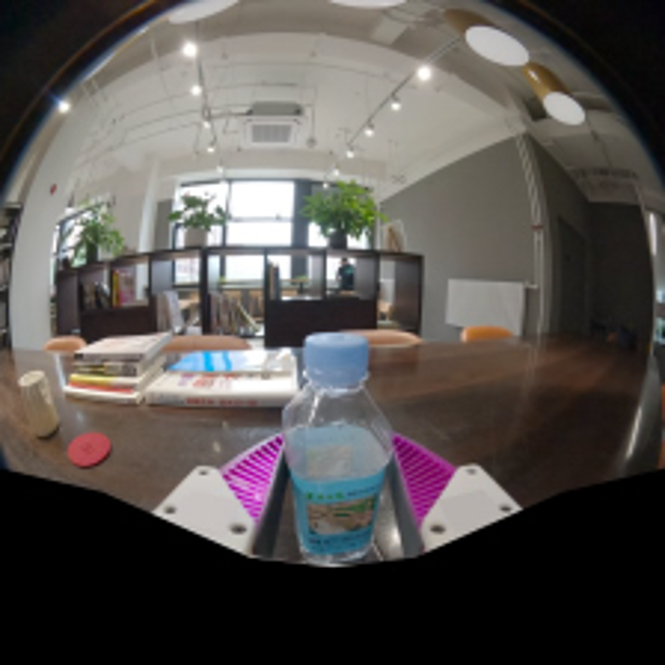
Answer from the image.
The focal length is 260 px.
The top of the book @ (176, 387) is 2.9 centimetres above the table.
